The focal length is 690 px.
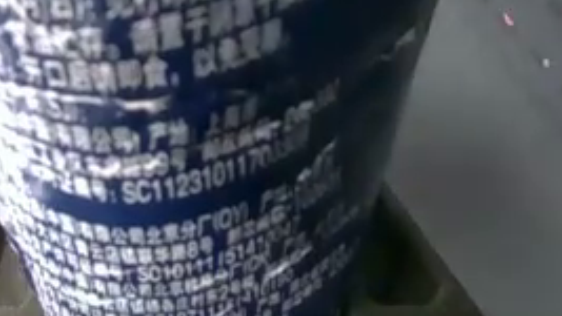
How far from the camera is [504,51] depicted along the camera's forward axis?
380mm

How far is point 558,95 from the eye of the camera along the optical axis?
351 millimetres

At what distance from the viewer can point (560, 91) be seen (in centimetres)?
34.9

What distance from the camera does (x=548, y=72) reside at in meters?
0.355

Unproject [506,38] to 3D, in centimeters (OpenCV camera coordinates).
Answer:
(11.0, -6.1, 37.8)

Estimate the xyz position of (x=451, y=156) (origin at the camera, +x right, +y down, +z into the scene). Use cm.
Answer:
(7.4, -0.1, 33.9)

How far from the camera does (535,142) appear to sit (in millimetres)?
349

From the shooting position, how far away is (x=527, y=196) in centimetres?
32.6

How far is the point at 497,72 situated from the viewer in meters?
0.378

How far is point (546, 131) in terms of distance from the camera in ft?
1.160

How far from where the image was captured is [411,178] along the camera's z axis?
12.87 inches

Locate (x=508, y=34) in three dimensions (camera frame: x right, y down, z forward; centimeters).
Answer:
(11.1, -6.3, 37.7)
